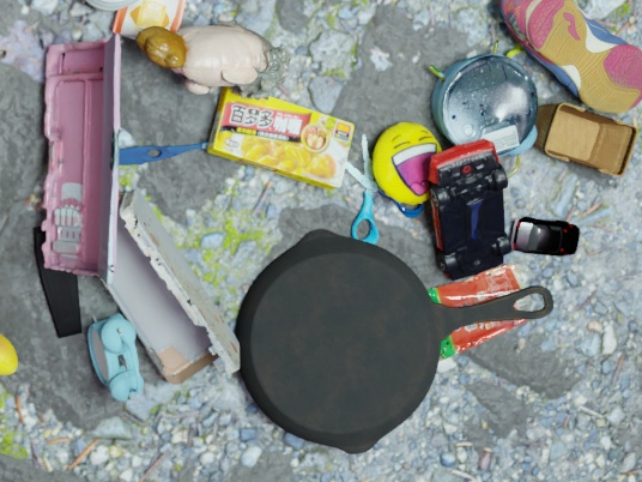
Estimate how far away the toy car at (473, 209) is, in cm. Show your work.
Edges: (466, 143), (472, 275)
Real span ≈ 14.8 cm
Apparent span = √((472 - 466)² + (275 - 143)²) = 132 px
Focal length ≈ 1100 px
Depth = focal length · real span / apparent span = 1100 · 14.8 / 132 = 123.3 cm
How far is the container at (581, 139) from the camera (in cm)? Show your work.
Edges: (536, 123), (631, 152)
Real span ≈ 11.5 cm
Apparent span = √((631 - 536)² + (152 - 123)²) = 99 px
Depth = focal length · real span / apparent span = 1100 · 11.5 / 99 = 127.8 cm
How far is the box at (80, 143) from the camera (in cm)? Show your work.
Edges: (82, 41), (77, 275)
Real span ≈ 22.7 cm
Apparent span = √((82 - 77)² + (275 - 41)²) = 234 px
Depth = focal length · real span / apparent span = 1100 · 22.7 / 234 = 106.7 cm
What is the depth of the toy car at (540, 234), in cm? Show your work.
Edges: (510, 233), (578, 240)
Real span ≈ 8.2 cm
Apparent span = √((578 - 510)² + (240 - 233)²) = 68 px
Depth = focal length · real span / apparent span = 1100 · 8.2 / 68 = 132.6 cm
